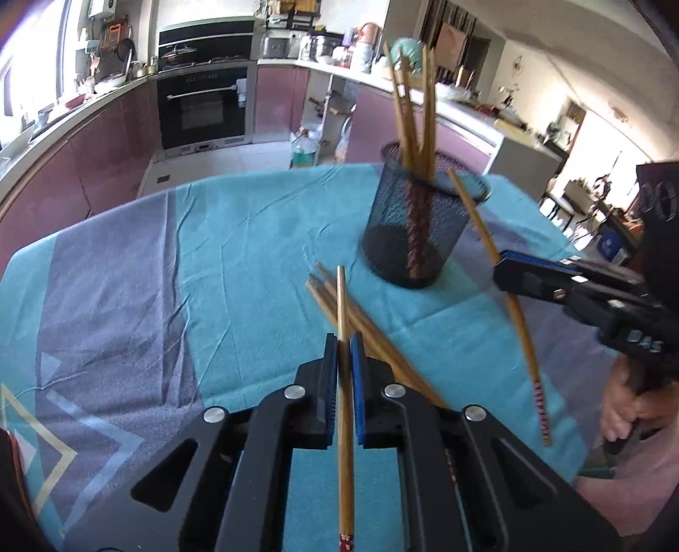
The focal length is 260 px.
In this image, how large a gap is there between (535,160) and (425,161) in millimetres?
884

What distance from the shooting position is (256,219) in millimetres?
241

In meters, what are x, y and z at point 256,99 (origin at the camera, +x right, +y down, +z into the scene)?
(-0.716, -1.470, 1.771)

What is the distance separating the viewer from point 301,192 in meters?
0.281

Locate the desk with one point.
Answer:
[106, 297]

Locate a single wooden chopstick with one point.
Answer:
(345, 382)

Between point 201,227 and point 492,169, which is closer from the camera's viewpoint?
point 201,227

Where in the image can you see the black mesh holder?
[418,237]

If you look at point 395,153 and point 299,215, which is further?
point 299,215

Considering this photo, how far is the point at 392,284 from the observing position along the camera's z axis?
0.218 meters

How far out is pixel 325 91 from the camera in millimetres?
1485

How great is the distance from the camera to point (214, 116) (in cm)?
172.0

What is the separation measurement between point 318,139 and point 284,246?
1.725m

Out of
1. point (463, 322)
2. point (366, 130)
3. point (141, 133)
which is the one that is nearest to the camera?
point (463, 322)

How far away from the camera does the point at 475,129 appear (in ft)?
2.042

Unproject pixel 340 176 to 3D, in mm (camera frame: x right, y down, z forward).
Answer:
(-1, -124, 317)

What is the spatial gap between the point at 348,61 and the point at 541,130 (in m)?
5.240

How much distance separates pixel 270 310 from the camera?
0.180 m

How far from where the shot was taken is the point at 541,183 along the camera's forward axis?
0.853 meters

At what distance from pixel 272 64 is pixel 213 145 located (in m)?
0.868
